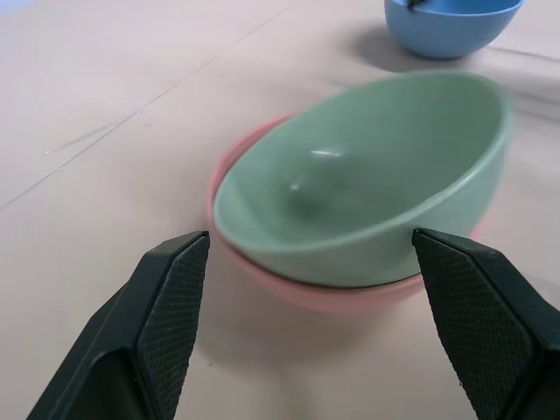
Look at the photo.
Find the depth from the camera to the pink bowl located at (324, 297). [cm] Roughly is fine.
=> approximately 12 centimeters
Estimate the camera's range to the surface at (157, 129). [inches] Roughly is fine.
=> approximately 13 inches
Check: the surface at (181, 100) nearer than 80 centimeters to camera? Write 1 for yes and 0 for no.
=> 1
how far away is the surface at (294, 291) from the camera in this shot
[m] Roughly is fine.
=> approximately 0.13 meters
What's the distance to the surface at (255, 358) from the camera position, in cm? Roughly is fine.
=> approximately 17 centimeters
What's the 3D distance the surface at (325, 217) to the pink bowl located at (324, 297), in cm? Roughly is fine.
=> approximately 8 centimeters
